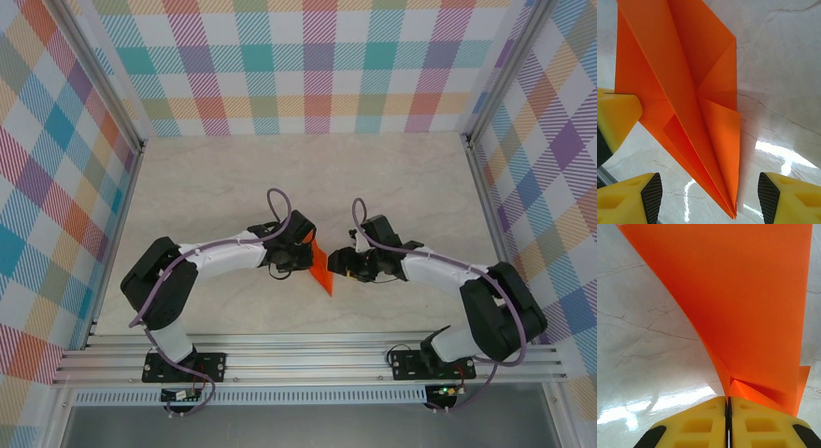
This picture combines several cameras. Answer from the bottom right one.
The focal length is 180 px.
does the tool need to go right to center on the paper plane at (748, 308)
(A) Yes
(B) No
A
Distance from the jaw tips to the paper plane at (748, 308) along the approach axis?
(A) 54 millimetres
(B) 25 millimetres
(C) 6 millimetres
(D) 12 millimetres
A
